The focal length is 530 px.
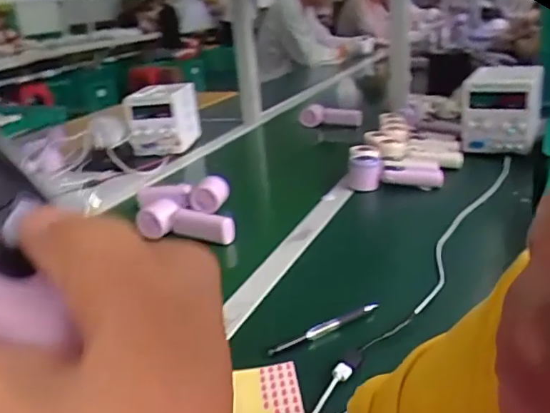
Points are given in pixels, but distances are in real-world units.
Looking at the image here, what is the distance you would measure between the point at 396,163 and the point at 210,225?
0.373 m

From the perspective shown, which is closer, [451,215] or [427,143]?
[451,215]

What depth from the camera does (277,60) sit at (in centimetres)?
254.4

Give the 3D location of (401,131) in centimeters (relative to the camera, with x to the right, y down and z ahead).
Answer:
(26.6, -15.7, 111.9)

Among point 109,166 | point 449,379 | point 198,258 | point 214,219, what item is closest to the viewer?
point 198,258

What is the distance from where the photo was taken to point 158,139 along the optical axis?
130.5 centimetres

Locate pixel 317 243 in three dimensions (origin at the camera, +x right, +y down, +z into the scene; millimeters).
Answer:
(64, 55, 792)

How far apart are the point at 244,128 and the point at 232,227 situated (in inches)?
29.19

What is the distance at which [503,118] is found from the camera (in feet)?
3.303

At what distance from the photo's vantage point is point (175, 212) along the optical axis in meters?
0.852

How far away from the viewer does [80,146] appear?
4.284 feet

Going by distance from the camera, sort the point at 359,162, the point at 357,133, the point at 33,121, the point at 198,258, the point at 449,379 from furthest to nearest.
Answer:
the point at 33,121
the point at 357,133
the point at 359,162
the point at 449,379
the point at 198,258

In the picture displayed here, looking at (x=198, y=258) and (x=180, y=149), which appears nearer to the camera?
(x=198, y=258)

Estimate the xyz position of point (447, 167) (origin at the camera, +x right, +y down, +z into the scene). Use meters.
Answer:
(0.322, -0.072, 0.996)

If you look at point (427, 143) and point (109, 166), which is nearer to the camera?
point (427, 143)

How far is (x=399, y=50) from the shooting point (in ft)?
4.300

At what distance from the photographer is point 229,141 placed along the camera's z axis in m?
1.428

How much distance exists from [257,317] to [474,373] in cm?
36.5

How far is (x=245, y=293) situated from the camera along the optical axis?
26.29 inches

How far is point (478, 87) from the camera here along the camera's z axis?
1030 millimetres

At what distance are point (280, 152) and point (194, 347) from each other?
1566 millimetres

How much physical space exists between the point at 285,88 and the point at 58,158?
1.386 meters

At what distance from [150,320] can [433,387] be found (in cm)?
23.7
